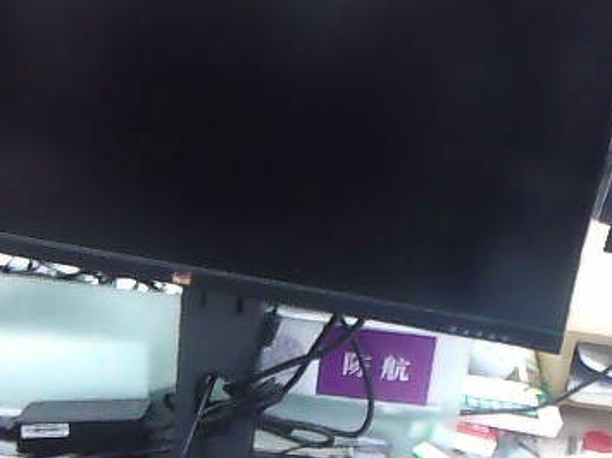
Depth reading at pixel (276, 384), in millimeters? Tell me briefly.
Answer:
The estimated depth of pixel (276, 384) from the camera is 718 millimeters.
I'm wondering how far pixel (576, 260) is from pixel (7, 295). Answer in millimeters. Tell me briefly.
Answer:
The Euclidean distance from pixel (7, 295) to pixel (576, 260) measures 548 millimeters.
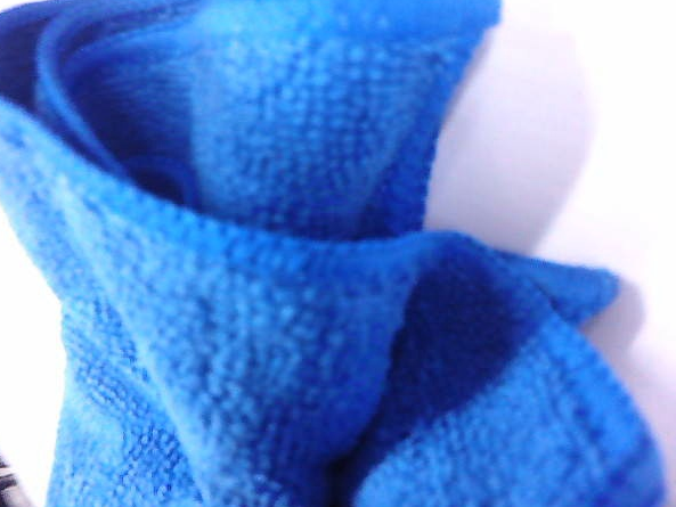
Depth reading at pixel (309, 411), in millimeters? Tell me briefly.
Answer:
The estimated depth of pixel (309, 411) from the camera is 78 millimeters.
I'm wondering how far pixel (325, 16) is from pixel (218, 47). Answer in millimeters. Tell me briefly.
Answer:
The Euclidean distance from pixel (218, 47) to pixel (325, 16) measures 17 millimeters.
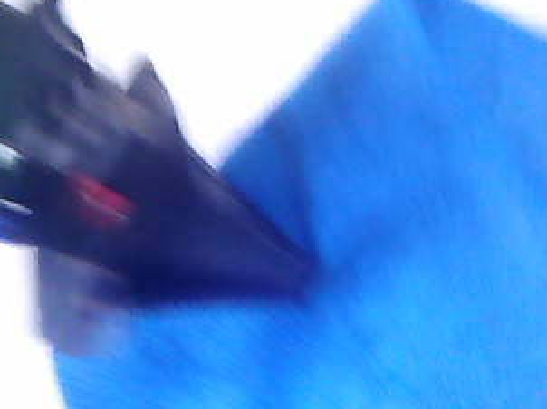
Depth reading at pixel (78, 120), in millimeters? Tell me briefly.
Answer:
The estimated depth of pixel (78, 120) from the camera is 178 millimeters.
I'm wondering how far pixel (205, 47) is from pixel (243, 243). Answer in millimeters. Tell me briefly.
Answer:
The Euclidean distance from pixel (243, 243) to pixel (205, 47) measures 101 millimeters.
